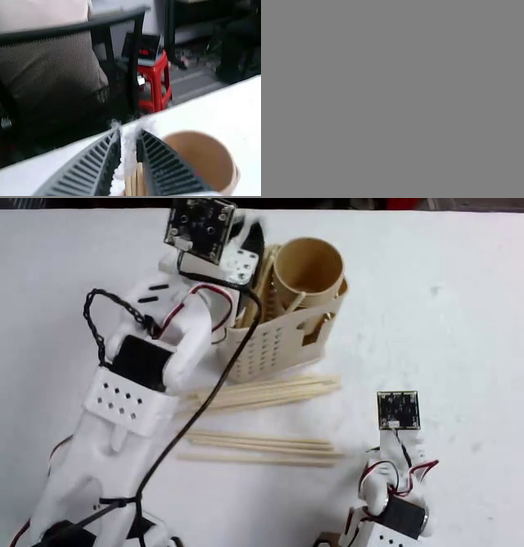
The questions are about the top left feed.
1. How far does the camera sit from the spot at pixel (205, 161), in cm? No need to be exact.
23 cm
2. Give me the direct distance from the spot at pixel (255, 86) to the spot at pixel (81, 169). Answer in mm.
565 mm
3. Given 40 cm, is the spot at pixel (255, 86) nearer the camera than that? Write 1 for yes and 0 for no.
0
